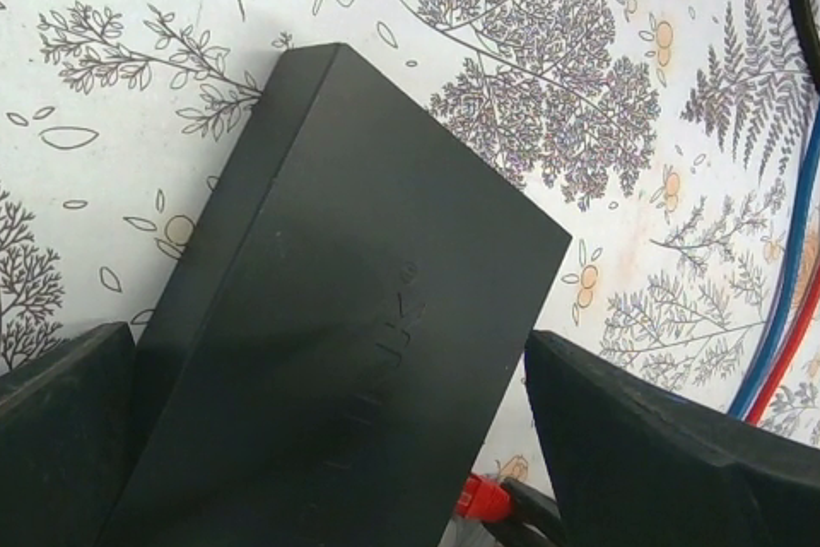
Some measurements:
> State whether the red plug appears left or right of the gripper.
right
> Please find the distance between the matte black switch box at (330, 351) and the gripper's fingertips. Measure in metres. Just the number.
0.005
